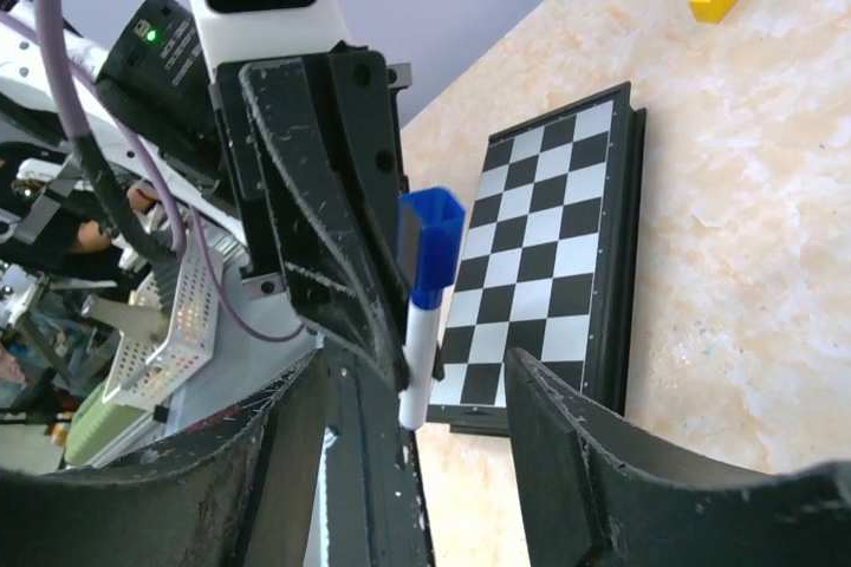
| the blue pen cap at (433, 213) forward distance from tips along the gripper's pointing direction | 0.01 metres |
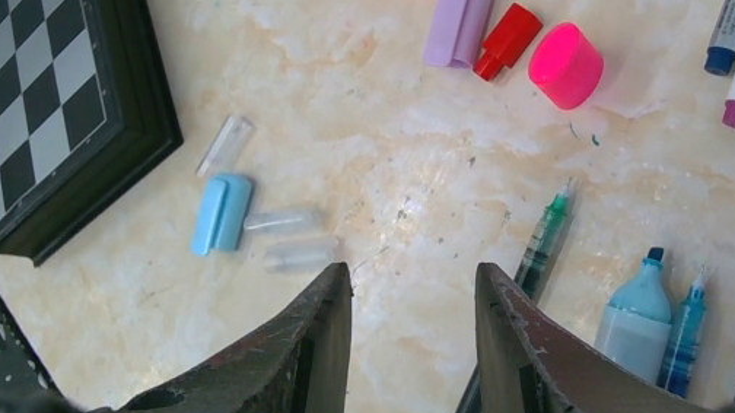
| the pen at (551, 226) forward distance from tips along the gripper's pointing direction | 0.07 metres |
